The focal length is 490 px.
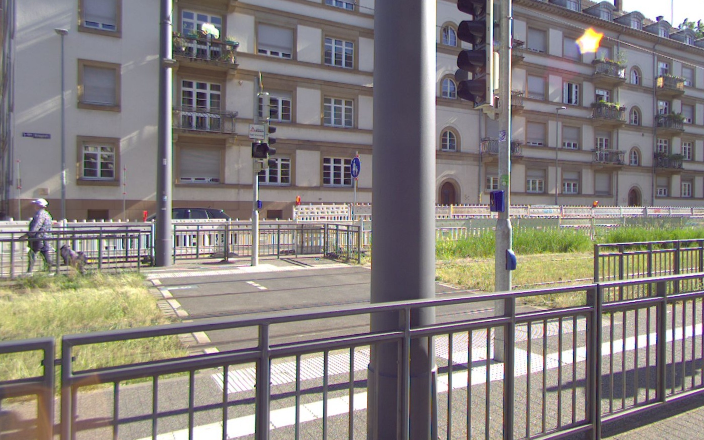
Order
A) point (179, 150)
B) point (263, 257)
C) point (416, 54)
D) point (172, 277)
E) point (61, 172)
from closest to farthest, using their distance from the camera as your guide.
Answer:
point (416, 54)
point (172, 277)
point (263, 257)
point (61, 172)
point (179, 150)

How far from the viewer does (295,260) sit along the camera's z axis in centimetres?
1269

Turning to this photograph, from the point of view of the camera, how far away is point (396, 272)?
34.8 ft

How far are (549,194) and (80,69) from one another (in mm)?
29109

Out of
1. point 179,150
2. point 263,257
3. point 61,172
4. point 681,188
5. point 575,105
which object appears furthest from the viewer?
point 681,188

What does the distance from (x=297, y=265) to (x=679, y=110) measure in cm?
4405

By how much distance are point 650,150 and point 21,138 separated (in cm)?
4270

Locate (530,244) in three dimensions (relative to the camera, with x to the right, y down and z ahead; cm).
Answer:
(588, 79, 1594)

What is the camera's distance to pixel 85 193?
21.9m

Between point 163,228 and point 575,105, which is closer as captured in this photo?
point 163,228

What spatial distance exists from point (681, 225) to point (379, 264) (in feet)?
48.5

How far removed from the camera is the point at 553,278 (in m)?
9.68

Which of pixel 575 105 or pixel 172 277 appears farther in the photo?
pixel 575 105

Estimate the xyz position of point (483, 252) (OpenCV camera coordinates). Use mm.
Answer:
(3976, 944, 14721)

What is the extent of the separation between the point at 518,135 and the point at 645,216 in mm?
12557

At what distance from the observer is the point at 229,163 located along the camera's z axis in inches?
966

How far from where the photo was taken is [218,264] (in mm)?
11922

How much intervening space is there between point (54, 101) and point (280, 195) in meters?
10.5

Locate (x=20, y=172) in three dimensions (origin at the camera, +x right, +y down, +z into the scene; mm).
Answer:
(-13422, -1898, 20855)

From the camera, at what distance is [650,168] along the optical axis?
130 feet

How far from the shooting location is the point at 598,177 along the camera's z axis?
37126mm

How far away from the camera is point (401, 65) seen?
247 cm

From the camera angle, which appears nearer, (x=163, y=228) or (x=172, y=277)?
(x=172, y=277)
